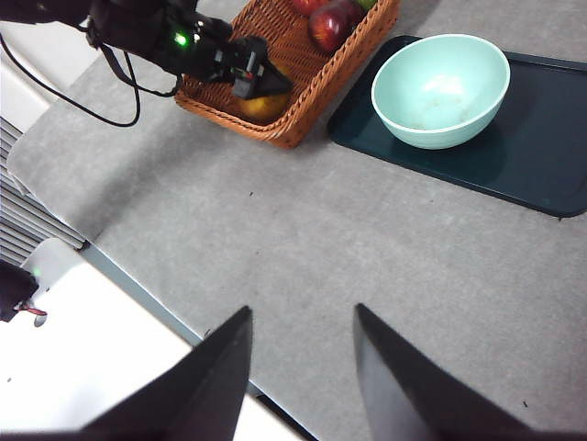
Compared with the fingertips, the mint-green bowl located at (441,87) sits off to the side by 5.7 in right.
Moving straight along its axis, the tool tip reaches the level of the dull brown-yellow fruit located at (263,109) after 15.5 in.
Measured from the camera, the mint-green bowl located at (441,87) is 16.9 in away.
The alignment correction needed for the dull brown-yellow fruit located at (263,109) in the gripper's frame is 1.7 in left and 0.6 in up.
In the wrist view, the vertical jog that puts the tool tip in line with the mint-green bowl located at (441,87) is 1.7 in up.
